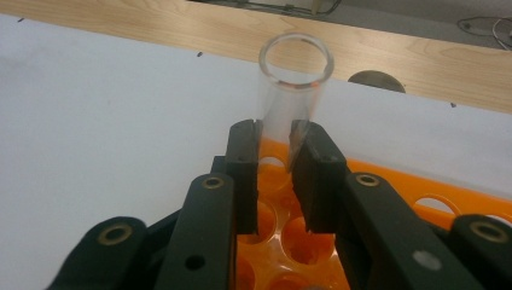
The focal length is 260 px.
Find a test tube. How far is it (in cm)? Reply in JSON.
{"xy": [286, 111], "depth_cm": 7.0}
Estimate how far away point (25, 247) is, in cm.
14.8
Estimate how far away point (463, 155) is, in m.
0.168
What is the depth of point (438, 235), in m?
0.064
